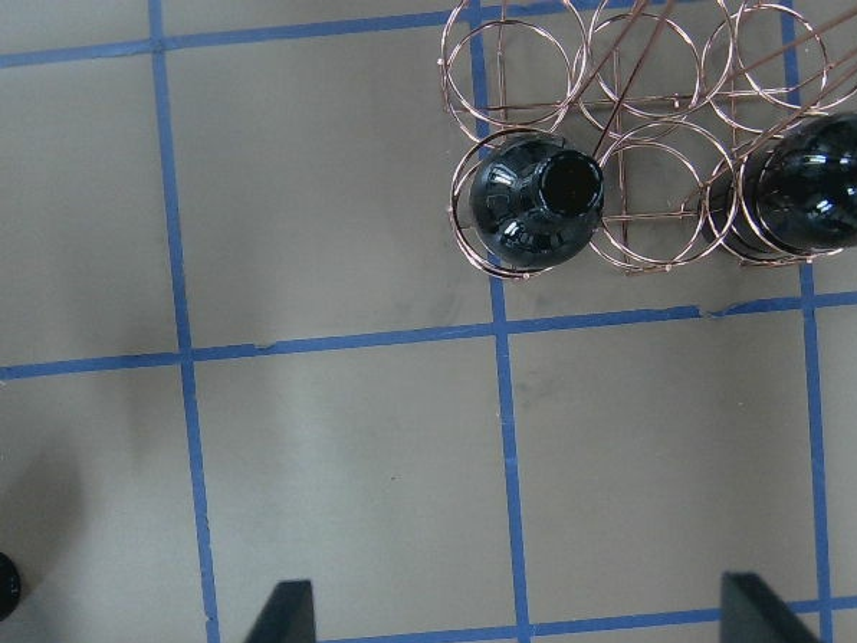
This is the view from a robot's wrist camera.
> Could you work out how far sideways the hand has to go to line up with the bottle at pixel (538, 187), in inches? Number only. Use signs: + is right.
0.7
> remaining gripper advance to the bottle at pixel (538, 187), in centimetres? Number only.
11.2
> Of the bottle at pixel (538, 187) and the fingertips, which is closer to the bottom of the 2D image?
the fingertips
